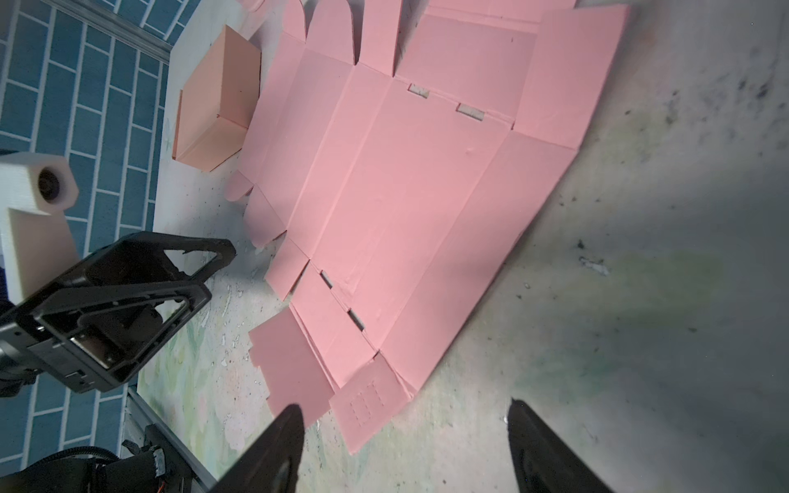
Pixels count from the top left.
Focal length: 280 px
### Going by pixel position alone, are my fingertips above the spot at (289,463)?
yes

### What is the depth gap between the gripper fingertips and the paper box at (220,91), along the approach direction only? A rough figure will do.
around 28 centimetres

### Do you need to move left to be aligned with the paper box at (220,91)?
yes

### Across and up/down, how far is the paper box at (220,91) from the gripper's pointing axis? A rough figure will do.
left 19 centimetres; up 10 centimetres

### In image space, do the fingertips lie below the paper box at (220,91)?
yes

